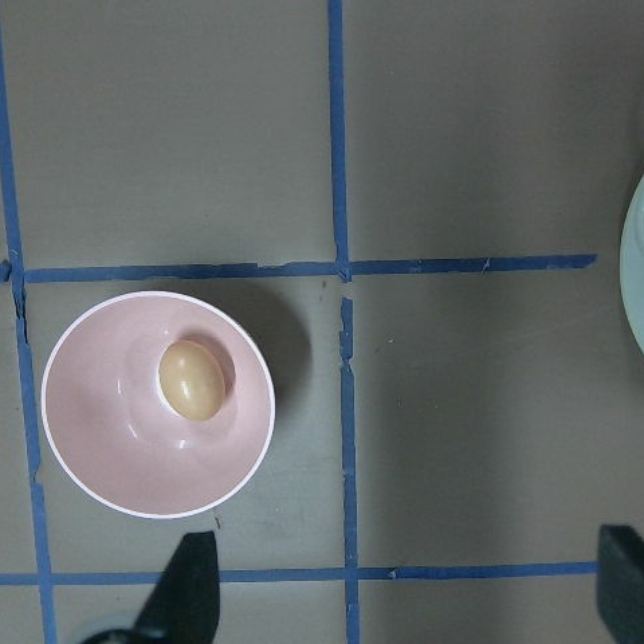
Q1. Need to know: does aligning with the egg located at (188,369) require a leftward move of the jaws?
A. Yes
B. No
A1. A

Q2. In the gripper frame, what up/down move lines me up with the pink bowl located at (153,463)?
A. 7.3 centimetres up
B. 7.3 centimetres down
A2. B

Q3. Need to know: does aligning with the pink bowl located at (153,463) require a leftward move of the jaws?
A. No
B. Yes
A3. B

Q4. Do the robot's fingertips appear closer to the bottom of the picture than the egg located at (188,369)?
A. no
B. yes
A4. B

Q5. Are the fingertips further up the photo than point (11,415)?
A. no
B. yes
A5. A

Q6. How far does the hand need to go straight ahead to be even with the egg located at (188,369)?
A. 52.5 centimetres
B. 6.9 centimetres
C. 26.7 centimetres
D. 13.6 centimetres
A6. C

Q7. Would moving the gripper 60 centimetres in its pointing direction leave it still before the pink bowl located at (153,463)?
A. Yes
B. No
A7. B

